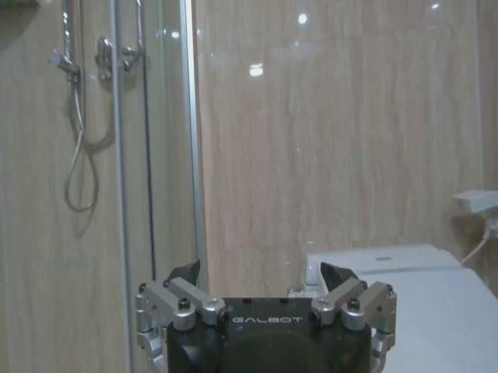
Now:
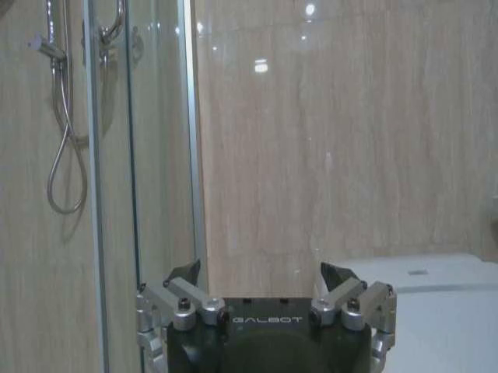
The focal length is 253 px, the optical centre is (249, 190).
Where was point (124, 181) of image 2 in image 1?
[144, 182]
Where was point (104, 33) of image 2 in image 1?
[127, 63]
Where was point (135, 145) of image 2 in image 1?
[152, 153]
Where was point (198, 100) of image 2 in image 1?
[199, 111]
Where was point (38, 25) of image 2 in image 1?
[56, 42]
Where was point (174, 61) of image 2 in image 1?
[179, 77]
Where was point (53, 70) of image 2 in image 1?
[69, 83]
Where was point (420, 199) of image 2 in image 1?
[392, 198]
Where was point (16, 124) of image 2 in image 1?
[33, 131]
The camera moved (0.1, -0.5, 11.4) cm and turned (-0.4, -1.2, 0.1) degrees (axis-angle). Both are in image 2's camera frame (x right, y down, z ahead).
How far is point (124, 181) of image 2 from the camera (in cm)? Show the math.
Same point in image 1: (144, 182)
Lens distortion: small
Without the rotation = (144, 182) rotated by (0.4, 1.2, -0.1) degrees = (150, 180)
Parallax in x = 150 - 124 = 26 px
Pixels from centre = 150 - 249 = -99 px
Depth = (focal length * move right - pixels from centre * move ahead) / parallax = (253 * 0.1 - (-99) * 11.4) / 26 = (25.3 - (-1128.6)) / 26 = 1153.9 / 26 = 44.4 cm
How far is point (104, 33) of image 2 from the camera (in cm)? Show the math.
Same point in image 1: (127, 63)
Lens distortion: small, but non-square pixels can throw off triangulation
Estimated depth ~ 47.7 cm
